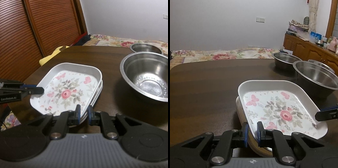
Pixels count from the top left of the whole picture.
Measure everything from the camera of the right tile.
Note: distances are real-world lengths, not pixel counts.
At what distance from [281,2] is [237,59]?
2.227m

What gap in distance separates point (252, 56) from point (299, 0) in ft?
6.270

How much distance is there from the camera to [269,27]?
219.5 centimetres

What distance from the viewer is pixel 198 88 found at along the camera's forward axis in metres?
0.289

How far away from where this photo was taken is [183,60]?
3.497 ft

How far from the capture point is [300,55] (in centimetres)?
195.0

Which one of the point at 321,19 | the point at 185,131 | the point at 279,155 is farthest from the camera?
the point at 321,19

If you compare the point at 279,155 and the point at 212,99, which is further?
the point at 212,99

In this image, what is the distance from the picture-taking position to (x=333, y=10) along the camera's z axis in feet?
4.846

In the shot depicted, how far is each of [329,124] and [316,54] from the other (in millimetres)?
1661

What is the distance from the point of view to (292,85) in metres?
0.263

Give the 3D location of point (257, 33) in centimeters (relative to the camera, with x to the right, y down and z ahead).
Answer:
(7.1, -101.0, 221.1)

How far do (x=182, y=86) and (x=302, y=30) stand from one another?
2399mm

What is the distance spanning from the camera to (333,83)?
34.1 centimetres

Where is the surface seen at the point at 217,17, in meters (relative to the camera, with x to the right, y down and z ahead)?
(-0.637, -1.210, 1.816)

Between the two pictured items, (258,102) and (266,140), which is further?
(258,102)

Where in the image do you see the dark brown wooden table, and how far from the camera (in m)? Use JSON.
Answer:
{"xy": [202, 88], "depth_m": 0.289}

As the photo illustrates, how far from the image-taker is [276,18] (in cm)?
213.4
